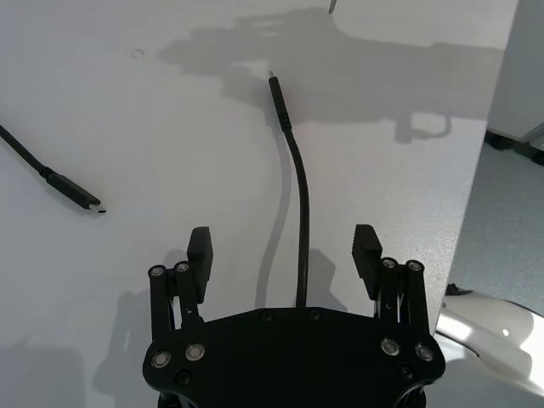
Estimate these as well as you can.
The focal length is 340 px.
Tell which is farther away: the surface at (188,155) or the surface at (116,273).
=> The surface at (188,155).
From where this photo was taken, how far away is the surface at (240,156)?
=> 7.9 inches.
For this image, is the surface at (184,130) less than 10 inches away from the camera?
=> Yep.
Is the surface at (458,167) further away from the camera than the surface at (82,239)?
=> Yep.
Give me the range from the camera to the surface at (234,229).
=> 7.2 inches.
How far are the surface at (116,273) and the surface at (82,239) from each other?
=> 1.0 inches.
